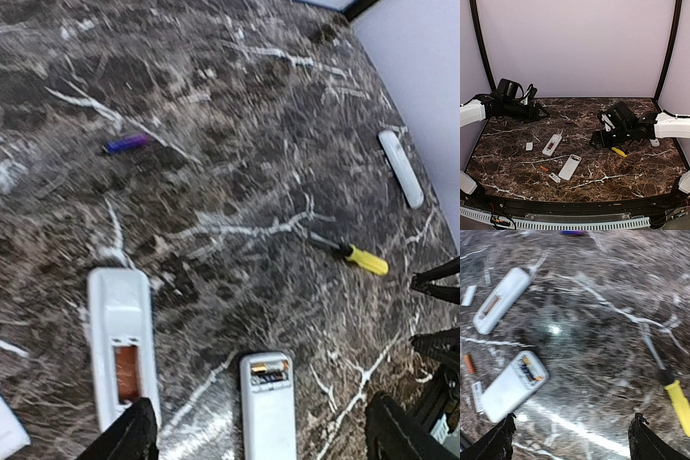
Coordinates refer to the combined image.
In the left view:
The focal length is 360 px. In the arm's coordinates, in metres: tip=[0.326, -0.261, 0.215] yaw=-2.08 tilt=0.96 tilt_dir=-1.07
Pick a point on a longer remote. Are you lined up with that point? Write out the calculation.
Longer remote: at (122, 345)
Going straight down, the gripper lands at: (110, 371)
Gap right in the picture ≈ 0.009 m
Gap up in the picture ≈ 0.020 m
Picture right, in the arm's axes = (cos(yaw), sin(yaw)) = (cos(-2.08), sin(-2.08)) = (-0.487, -0.873)
Picture up, in the arm's axes = (-sin(yaw), cos(yaw)) = (0.873, -0.487)
Move = gap right * picture right + gap up * picture up = 0.009 * (-0.487, -0.873) + 0.020 * (0.873, -0.487) = (0.013, -0.018) m
Goal = tip + move = (0.326, -0.261) + (0.013, -0.018) = (0.339, -0.279) m
Distance to move = sqrt(0.013^2 + (-0.018)^2) = 0.022 m
Lined up (within 0.02 m)? 0.022 >= 0.02, so no
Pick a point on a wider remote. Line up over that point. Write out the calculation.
Wider remote: at (268, 411)
Going straight down, the gripper lands at: (110, 371)
Gap right in the picture ≈ 0.147 m
Gap up in the picture ≈ -0.039 m
Picture right, in the arm's axes = (cos(yaw), sin(yaw)) = (cos(-2.08), sin(-2.08)) = (-0.487, -0.873)
Picture up, in the arm's axes = (-sin(yaw), cos(yaw)) = (0.873, -0.487)
Move = gap right * picture right + gap up * picture up = 0.147 * (-0.487, -0.873) + (-0.039) * (0.873, -0.487) = (-0.106, -0.109) m
Goal = tip + move = (0.326, -0.261) + (-0.106, -0.109) = (0.220, -0.370) m
Distance to move = sqrt((-0.106)^2 + (-0.109)^2) = 0.152 m
Lined up to begin with (within 0.02 m)? 0.152 >= 0.02, so no
